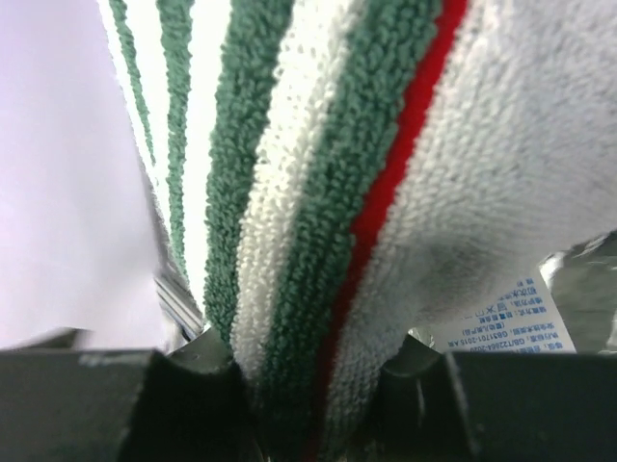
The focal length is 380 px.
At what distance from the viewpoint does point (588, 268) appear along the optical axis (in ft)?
0.55

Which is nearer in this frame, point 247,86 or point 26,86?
point 247,86

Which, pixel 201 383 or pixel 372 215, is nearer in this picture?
pixel 201 383

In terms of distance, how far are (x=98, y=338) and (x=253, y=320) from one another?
77.2 centimetres

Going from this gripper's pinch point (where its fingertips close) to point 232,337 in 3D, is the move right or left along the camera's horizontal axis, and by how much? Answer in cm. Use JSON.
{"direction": "left", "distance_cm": 1.8}

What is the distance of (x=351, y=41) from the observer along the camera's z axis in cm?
6.9

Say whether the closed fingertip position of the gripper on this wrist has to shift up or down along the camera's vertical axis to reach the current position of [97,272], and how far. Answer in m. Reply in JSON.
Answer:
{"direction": "down", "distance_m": 0.050}

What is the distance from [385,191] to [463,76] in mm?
26

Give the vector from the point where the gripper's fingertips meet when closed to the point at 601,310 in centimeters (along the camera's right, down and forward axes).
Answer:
(13.2, 1.5, 2.0)

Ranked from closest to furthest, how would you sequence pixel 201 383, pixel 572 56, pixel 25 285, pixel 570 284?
pixel 201 383
pixel 572 56
pixel 570 284
pixel 25 285

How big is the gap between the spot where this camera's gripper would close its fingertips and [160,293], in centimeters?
70.4

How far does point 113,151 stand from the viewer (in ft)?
2.12

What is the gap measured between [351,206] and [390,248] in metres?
0.01

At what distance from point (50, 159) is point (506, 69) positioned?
69.8 centimetres

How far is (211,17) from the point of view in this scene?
0.248 ft

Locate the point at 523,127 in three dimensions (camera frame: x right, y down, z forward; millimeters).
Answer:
(41, -21, 74)

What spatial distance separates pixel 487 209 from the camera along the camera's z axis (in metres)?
0.08

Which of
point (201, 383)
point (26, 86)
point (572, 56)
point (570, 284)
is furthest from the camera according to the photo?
point (26, 86)

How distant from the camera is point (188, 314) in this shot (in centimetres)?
66.1

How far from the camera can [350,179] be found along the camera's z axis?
7.8 centimetres

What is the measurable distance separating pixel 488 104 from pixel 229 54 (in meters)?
0.05

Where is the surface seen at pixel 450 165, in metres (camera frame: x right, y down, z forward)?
(0.028, -0.014, 0.075)

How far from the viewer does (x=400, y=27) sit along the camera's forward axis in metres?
0.07

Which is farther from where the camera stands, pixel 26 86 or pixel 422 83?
pixel 26 86

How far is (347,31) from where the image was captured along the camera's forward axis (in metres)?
0.07

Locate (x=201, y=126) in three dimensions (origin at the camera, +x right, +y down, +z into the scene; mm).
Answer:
(-25, -24, 84)

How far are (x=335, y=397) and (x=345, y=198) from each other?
0.05m
